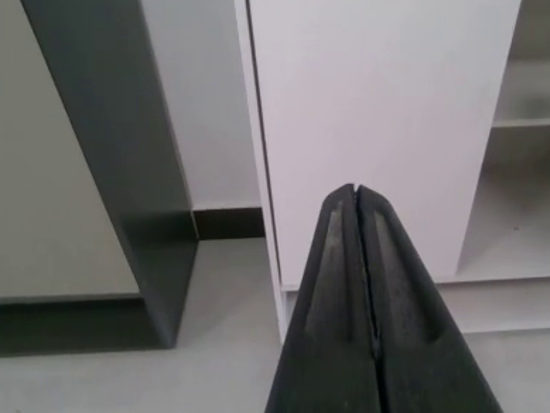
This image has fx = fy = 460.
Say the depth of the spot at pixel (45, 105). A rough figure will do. 48 cm
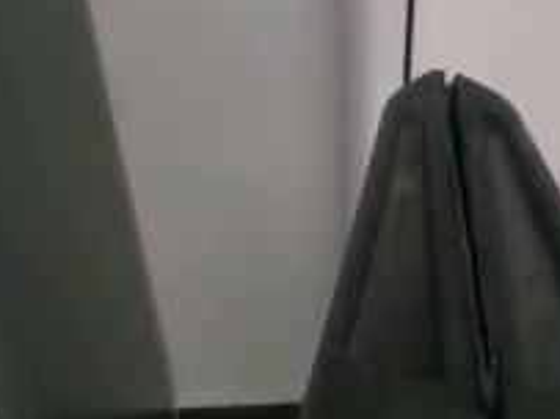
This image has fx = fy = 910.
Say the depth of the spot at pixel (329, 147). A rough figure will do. 70 cm
